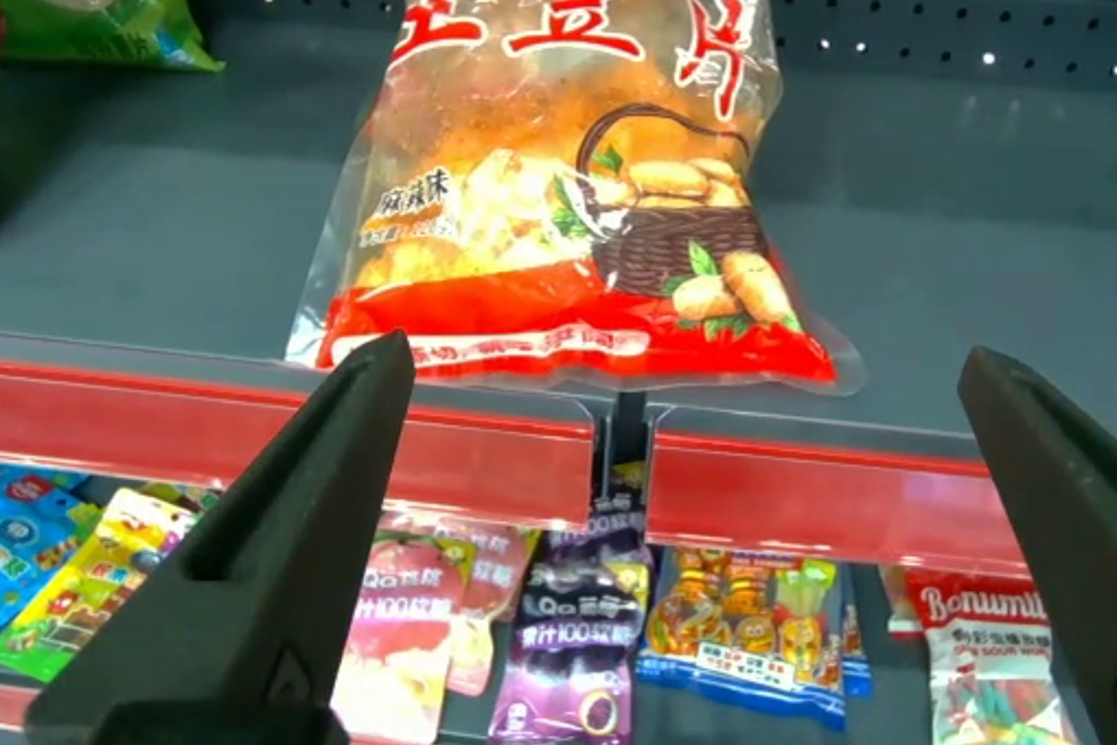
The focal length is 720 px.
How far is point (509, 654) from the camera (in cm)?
60.1
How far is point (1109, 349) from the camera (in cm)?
28.0
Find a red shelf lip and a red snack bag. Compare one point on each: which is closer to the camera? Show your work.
Red shelf lip: at (905, 507), depth ≈ 24.4 cm
Red snack bag: at (1002, 726), depth ≈ 54.8 cm
Compare the depths: 24.4 < 54.8
Closer to the camera: red shelf lip
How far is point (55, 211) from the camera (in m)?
0.322
